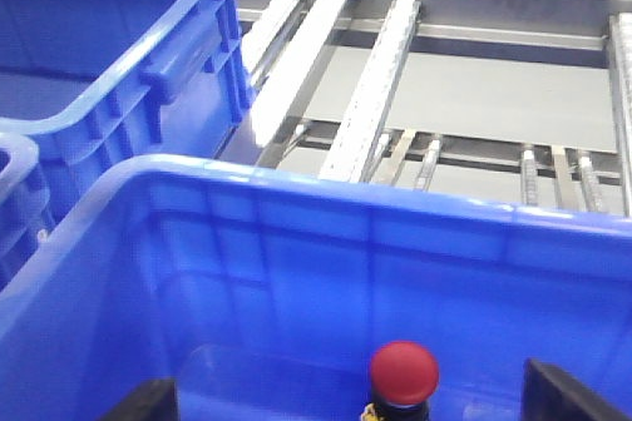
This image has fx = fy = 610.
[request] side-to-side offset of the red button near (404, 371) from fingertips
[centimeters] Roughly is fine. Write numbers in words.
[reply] right three centimetres
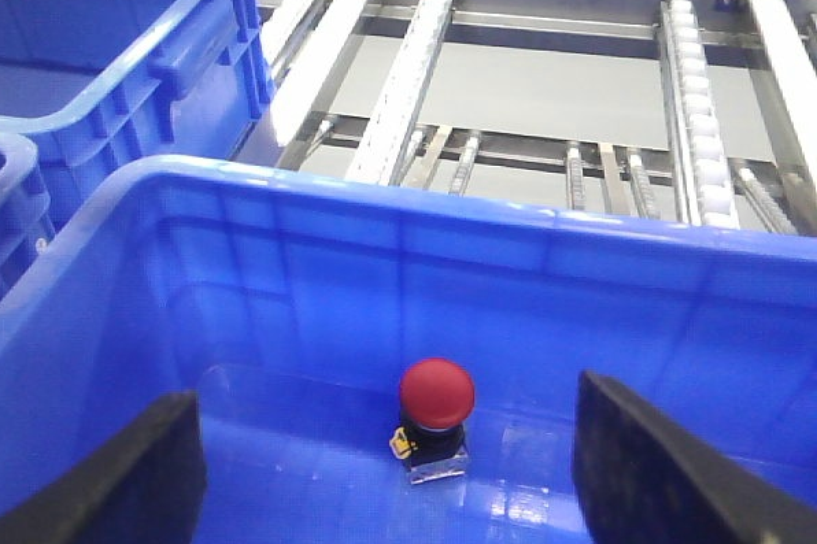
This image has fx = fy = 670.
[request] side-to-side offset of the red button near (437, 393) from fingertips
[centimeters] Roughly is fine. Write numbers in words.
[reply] right three centimetres
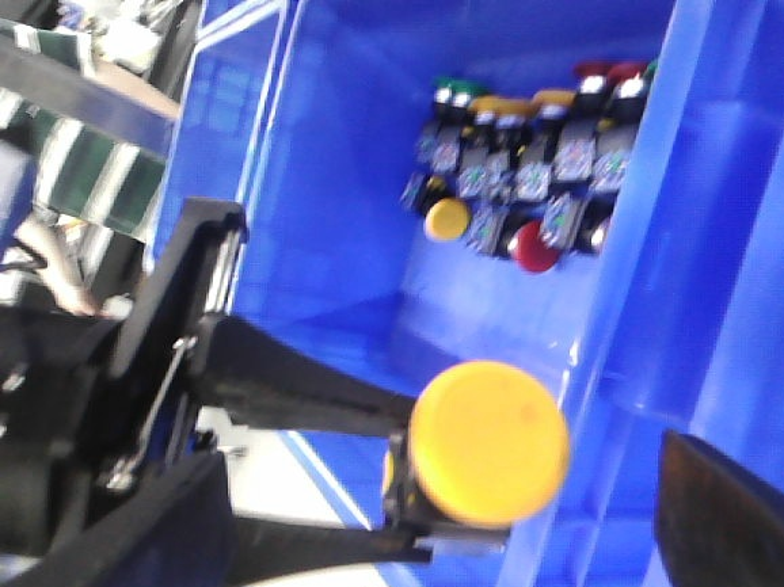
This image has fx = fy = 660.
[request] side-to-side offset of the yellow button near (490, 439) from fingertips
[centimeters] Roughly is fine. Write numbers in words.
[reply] right one centimetre
